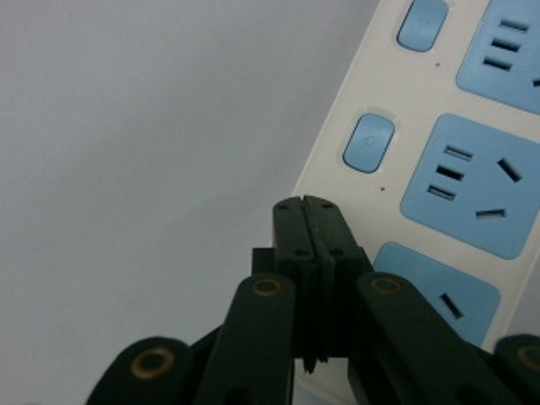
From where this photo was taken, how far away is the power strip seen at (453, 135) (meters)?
approx. 0.109 meters
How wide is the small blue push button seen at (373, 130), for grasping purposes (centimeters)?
approx. 1.1 centimeters
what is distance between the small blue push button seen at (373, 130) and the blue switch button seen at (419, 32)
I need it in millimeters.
approx. 35 millimeters
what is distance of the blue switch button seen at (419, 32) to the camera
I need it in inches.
approx. 4.5 inches
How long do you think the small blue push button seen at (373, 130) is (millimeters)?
approx. 18 millimeters
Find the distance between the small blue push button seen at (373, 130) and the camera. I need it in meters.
approx. 0.114 meters
